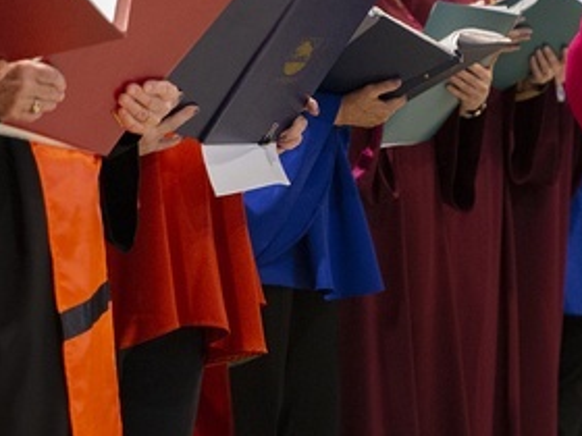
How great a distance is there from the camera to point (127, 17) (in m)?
2.89

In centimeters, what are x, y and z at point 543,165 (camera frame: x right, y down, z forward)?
(62, -13, 509)

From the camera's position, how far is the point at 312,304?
4191mm

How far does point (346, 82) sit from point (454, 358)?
1.02 meters

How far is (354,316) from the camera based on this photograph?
4.50m

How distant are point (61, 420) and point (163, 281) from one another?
49 centimetres

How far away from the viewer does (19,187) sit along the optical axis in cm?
307

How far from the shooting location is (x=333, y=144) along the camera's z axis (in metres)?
4.14

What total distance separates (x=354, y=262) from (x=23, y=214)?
1256mm

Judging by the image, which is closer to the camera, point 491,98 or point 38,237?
point 38,237

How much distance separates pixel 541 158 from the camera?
200 inches

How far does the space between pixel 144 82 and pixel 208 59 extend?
0.48 ft

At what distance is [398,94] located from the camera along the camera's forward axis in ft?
13.1

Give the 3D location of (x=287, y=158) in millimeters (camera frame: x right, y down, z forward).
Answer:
(-6, -116, 4046)

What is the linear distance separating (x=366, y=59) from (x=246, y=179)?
1.58ft

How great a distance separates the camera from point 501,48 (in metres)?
4.13

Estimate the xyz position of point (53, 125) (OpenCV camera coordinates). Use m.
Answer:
(-0.35, -0.13, 3.01)

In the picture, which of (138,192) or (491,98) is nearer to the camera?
(138,192)

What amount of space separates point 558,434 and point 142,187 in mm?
2288

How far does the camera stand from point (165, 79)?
315cm

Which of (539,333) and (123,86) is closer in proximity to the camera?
(123,86)
